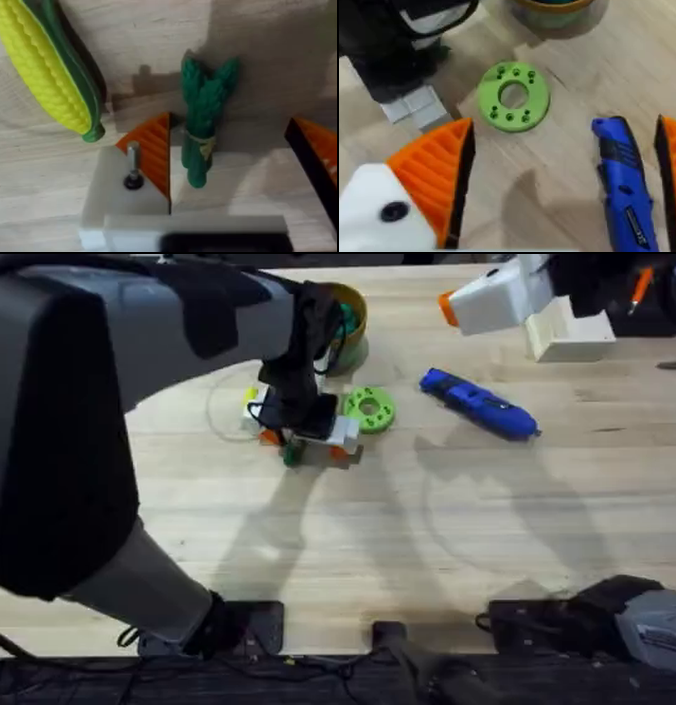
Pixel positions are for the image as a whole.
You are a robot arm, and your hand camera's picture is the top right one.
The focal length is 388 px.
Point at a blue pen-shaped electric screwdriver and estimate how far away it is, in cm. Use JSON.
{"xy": [629, 200], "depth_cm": 43.7}
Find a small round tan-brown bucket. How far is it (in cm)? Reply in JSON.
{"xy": [579, 4], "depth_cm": 43.2}
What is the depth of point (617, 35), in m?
0.526
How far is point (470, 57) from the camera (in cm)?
50.5
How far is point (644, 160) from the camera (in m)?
0.493
